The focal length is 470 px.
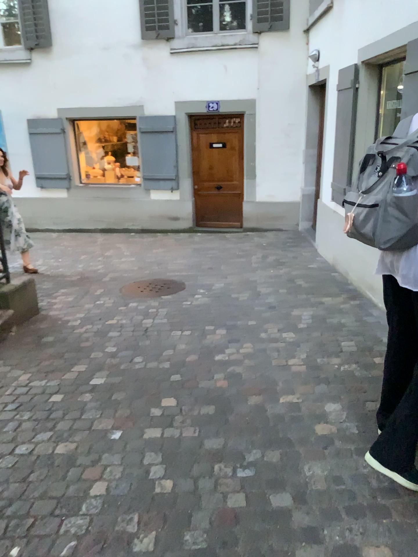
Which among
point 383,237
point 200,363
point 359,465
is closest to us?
point 383,237

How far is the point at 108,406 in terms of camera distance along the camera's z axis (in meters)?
2.70

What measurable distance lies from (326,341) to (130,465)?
1.80 metres

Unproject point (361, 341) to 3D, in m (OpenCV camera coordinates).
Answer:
(1.11, 0.50, 3.37)

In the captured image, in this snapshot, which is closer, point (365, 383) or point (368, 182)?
point (368, 182)

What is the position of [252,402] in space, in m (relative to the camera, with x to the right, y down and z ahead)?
(0.25, 0.74, 2.65)

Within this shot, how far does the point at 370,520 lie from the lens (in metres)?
1.76

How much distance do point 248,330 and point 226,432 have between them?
1.45 meters

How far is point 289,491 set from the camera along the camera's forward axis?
1933 millimetres

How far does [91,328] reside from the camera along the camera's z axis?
13.2 feet

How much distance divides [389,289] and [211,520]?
1.16 m

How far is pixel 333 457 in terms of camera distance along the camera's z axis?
2.13 metres

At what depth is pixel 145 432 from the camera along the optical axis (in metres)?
2.42

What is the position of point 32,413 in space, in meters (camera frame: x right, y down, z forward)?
(-1.01, 0.82, 2.69)

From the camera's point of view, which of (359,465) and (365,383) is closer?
(359,465)

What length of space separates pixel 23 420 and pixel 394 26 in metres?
3.86

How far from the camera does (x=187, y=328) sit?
3.88 metres

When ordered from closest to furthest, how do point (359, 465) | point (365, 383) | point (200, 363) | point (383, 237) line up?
point (383, 237) < point (359, 465) < point (365, 383) < point (200, 363)

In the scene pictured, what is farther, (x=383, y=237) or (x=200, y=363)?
(x=200, y=363)

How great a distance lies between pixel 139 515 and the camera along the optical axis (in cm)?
185

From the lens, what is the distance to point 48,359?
11.3 ft

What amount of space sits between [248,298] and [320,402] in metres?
2.09

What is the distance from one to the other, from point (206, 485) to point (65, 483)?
0.64 m
